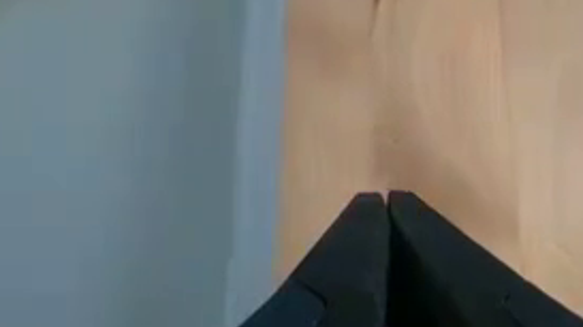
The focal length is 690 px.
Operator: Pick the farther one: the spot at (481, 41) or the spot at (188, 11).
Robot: spot at (481, 41)
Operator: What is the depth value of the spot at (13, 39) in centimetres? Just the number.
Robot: 16.9
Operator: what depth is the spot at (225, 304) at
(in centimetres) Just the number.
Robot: 17.1
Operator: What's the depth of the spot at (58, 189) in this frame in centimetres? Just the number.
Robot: 16.4
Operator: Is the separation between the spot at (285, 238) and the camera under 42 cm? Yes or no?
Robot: Yes
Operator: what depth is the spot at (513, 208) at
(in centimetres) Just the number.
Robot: 20.5
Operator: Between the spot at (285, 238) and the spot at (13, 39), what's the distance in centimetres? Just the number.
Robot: 8.3
